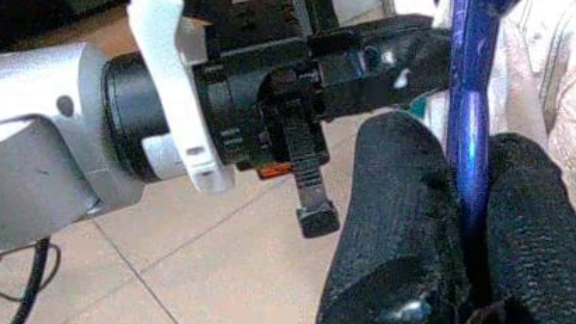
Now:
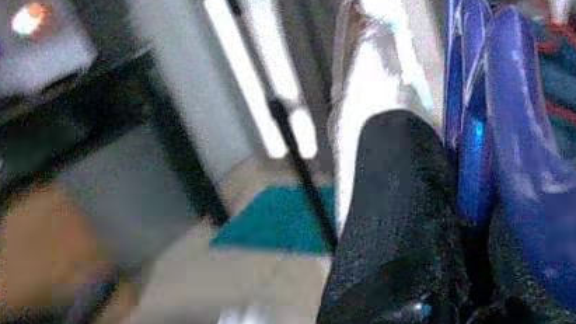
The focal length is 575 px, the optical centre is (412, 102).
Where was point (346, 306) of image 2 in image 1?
on the gripper
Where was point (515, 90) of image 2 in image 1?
moved
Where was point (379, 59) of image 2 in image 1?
out of view
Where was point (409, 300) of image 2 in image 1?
on the gripper
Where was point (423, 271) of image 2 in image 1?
on the gripper
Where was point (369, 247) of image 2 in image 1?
on the gripper
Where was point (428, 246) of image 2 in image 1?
on the gripper
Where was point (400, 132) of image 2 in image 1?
on the gripper
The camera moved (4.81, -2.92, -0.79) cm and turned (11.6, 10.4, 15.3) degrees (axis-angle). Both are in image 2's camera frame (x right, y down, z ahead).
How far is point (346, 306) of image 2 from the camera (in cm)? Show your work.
In image 1: it moves with the camera, so can't triangulate
Depth by eye ≈ 6.1 cm
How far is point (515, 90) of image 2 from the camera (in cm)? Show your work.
In image 1: it moved, so can't triangulate
Depth by eye ≈ 7.0 cm
